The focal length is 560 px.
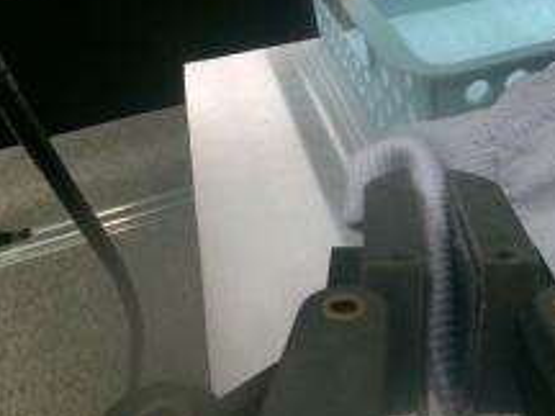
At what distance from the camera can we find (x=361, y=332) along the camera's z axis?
65 mm

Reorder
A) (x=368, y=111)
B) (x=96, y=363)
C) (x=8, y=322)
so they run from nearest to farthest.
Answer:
(x=368, y=111) → (x=96, y=363) → (x=8, y=322)

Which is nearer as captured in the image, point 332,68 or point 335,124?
point 335,124

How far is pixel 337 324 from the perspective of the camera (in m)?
0.067

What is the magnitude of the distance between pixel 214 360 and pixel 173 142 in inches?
52.98

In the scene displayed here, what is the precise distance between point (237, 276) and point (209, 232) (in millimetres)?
31

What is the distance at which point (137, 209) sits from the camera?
135.6 cm

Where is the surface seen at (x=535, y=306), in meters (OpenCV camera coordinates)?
(0.033, 0.013, 0.067)

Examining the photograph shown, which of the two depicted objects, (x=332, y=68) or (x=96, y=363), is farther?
(x=96, y=363)

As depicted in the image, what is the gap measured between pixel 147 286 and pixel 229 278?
974 millimetres

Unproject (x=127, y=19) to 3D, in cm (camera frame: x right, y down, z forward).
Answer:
(-32.1, -41.4, 127.7)

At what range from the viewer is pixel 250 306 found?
0.226 metres

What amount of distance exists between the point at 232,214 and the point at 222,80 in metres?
0.121

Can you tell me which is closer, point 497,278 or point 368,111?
point 497,278

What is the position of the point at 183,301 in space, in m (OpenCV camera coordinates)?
(-0.172, 0.178, 1.123)

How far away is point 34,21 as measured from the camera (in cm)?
125.6

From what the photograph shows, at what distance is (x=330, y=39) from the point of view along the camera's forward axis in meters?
0.334

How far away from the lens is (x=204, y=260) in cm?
24.8

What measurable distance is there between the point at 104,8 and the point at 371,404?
1.335 m

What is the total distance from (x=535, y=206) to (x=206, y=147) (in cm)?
18.7

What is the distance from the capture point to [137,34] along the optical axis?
1.302 meters

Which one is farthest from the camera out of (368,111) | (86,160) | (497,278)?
(86,160)

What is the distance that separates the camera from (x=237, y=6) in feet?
4.226
